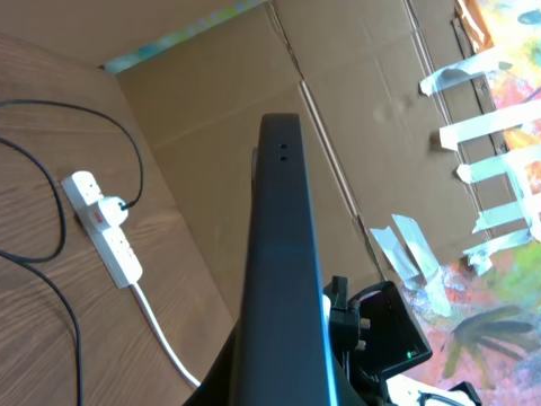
[request] please estimate depth for the spot at <49, 113>
a. 123.4cm
b. 64.5cm
[reply] b
[request] Which of the two, the spot at <86, 356> or the spot at <265, 32>, is further from the camera?
a. the spot at <265, 32>
b. the spot at <86, 356>
[reply] a
[request] distance from camera to the spot at <49, 144>?
a. 61.2cm
b. 95.0cm
[reply] a
